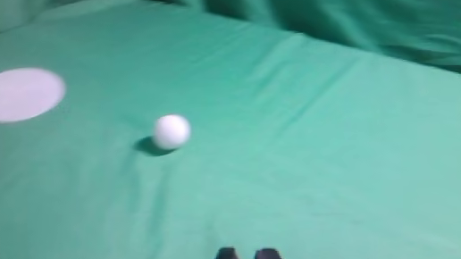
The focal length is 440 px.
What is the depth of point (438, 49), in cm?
69.6
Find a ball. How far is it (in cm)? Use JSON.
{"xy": [171, 132], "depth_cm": 50.0}
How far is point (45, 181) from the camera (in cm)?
48.1
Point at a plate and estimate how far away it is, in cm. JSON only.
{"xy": [16, 95], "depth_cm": 61.7}
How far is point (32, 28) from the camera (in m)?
0.830
